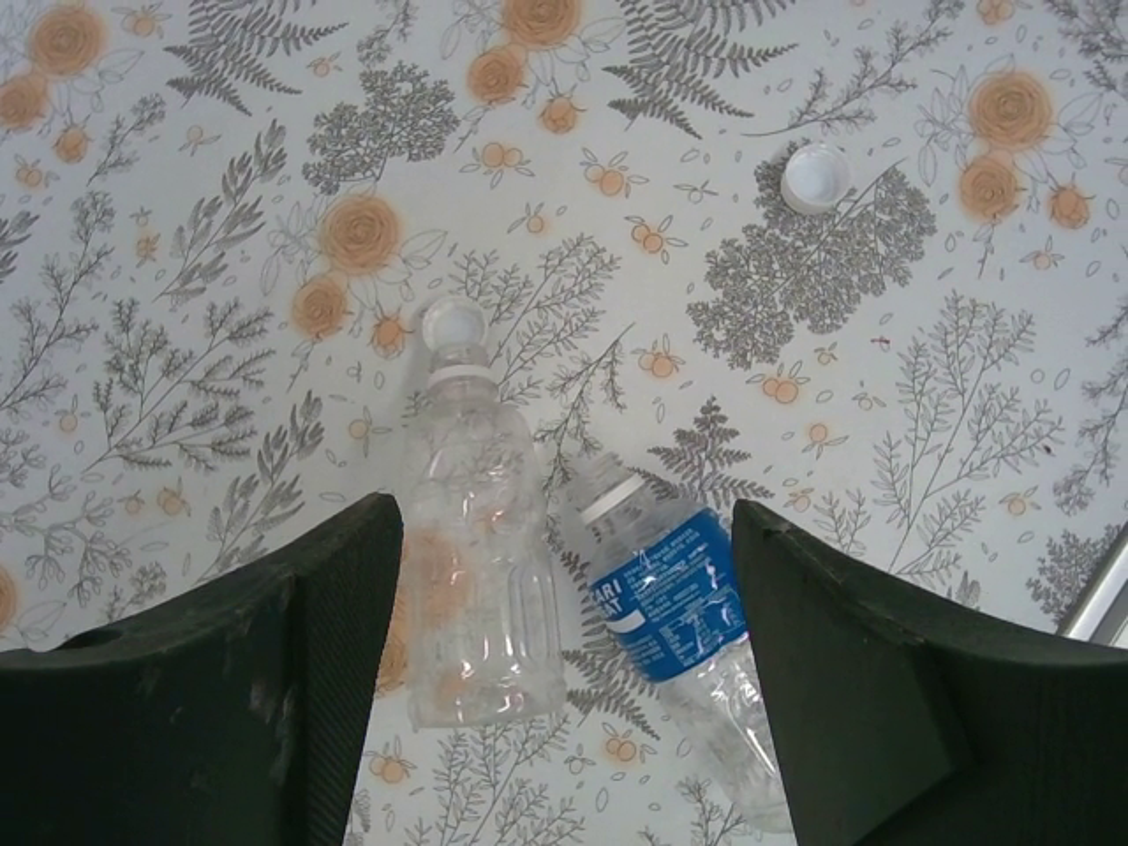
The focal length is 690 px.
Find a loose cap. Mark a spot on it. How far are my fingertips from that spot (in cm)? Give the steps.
Where the fingertips would meet: pixel (563, 511), depth ≈ 14.9 cm
Loose cap: pixel (815, 177), depth ≈ 33.2 cm
Forward = object depth - fingertip depth = 33.2 - 14.9 = 18.3 cm
Right of the fingertips ≈ 12.3 cm
Down from the fingertips ≈ -13.8 cm
Total distance = √(forward² + right² + down²) = √(18.3² + 12.3² + (-13.8)²) = 26.0 cm
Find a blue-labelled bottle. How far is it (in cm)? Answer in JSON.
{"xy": [667, 600], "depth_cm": 26.2}
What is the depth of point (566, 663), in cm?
32.2
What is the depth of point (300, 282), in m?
0.344
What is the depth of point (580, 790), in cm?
31.6
